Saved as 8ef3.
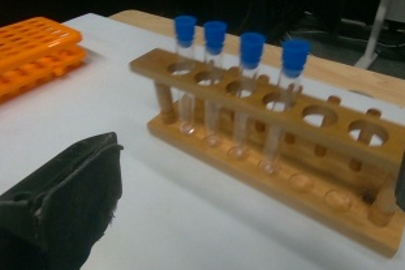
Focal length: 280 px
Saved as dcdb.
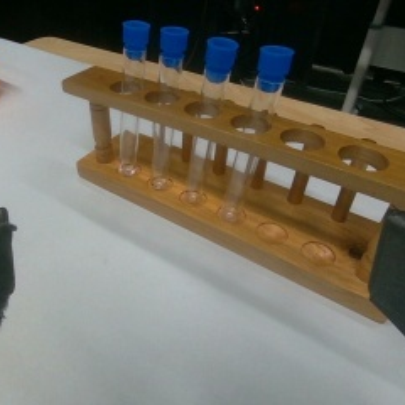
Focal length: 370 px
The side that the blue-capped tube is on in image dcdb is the left.
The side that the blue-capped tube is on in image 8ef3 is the right.
